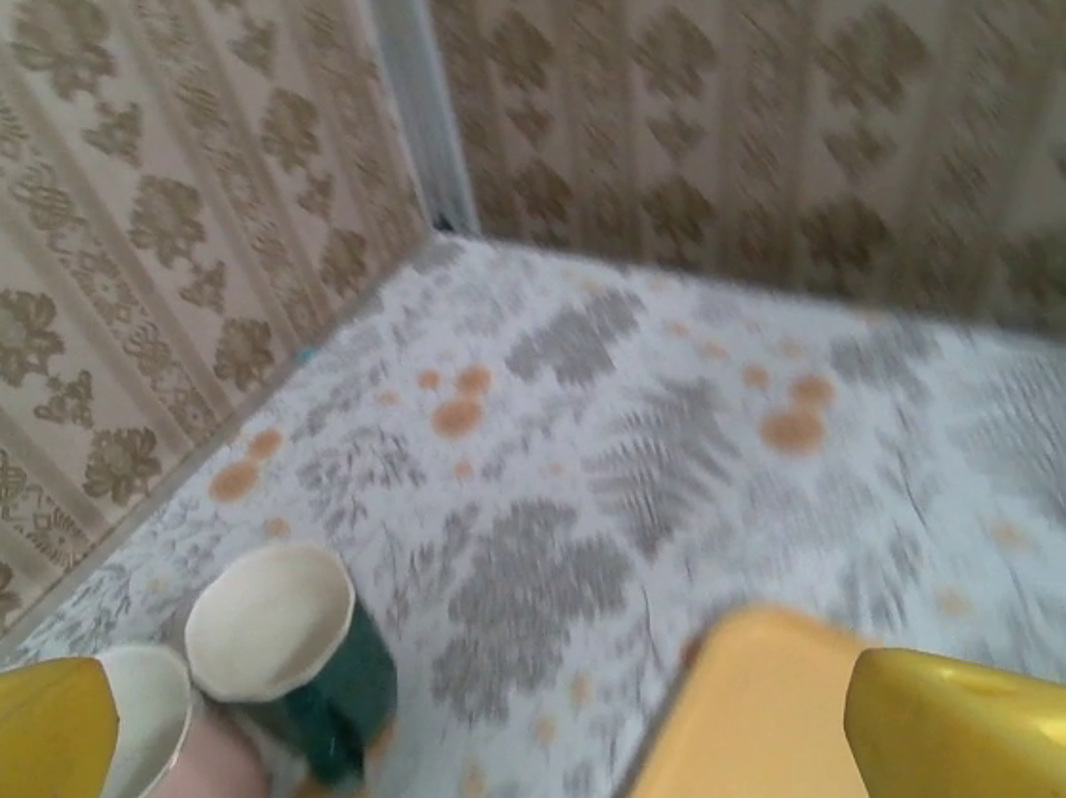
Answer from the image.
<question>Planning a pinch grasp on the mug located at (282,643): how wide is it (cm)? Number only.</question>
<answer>7.2</answer>
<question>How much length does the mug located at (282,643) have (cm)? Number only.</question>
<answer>11.7</answer>
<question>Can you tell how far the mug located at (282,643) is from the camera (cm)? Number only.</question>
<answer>38.0</answer>
